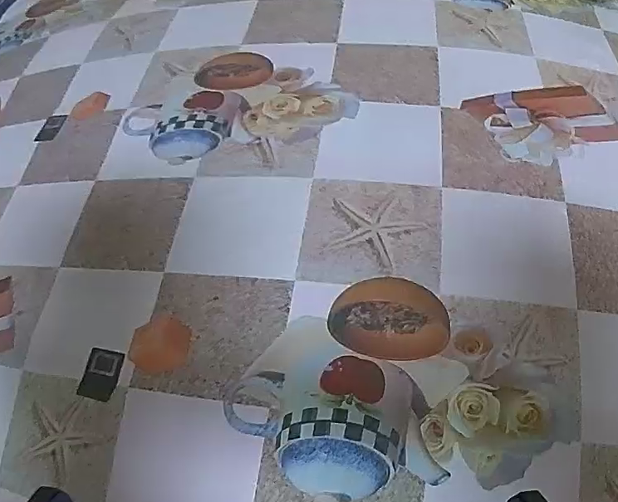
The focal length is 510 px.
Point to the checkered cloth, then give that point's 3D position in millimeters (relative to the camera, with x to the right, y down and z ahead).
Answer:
(193,223), at (-60, -15, 262)

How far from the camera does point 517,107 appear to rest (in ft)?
0.921

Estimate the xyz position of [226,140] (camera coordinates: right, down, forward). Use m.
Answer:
(-0.047, -0.065, 0.291)

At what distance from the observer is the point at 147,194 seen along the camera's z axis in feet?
0.913

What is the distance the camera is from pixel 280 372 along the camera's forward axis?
8.34 inches

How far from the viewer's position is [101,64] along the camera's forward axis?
35.9cm

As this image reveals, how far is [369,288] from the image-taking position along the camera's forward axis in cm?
23.0

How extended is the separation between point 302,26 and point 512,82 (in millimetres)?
150

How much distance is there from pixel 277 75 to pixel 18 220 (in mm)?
188

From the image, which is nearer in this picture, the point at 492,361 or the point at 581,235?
the point at 492,361

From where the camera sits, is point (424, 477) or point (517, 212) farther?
point (517, 212)

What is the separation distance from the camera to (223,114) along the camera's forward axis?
303 millimetres

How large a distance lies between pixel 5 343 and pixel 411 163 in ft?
0.782

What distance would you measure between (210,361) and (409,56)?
0.229 meters

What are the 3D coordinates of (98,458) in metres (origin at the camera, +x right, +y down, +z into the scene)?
(-0.094, 0.090, 0.199)

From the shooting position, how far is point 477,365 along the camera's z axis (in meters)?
0.204

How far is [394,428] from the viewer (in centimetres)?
19.3

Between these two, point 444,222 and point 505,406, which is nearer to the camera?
point 505,406
